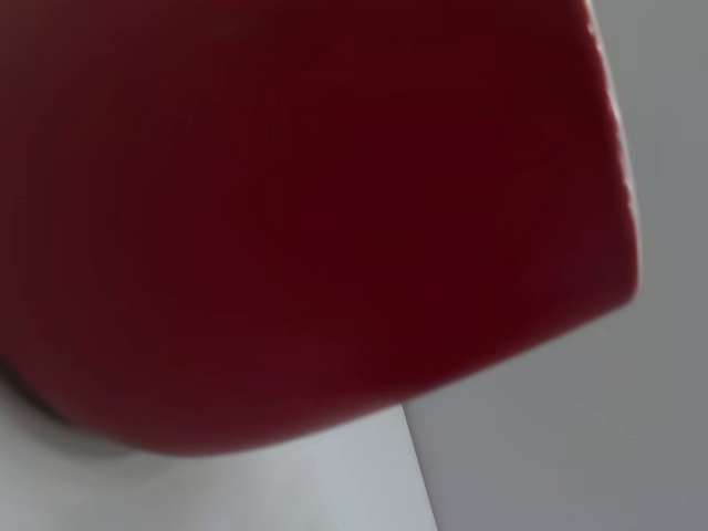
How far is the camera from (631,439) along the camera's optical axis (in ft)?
1.380

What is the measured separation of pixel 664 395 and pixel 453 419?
0.139 metres

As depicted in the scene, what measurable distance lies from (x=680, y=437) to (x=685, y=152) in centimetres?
17.0

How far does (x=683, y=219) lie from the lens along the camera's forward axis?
1.236ft

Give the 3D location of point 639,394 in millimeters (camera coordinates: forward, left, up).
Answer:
(412, -170, -78)

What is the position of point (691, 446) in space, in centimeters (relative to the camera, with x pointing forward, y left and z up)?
(40.4, -19.7, -10.7)

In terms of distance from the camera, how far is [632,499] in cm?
42.6

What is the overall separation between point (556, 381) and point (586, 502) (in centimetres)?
8.2

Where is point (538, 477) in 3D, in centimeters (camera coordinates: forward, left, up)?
(45.2, -11.8, -14.1)

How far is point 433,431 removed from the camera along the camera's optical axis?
0.483 metres

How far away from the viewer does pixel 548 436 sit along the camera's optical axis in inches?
17.45

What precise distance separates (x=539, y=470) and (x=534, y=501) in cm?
2.3

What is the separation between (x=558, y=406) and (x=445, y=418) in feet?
0.265

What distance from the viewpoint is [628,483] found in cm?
42.6

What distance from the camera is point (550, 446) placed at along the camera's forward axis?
0.444 m

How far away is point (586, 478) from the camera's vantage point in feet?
1.436

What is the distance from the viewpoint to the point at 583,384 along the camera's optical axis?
1.403 feet
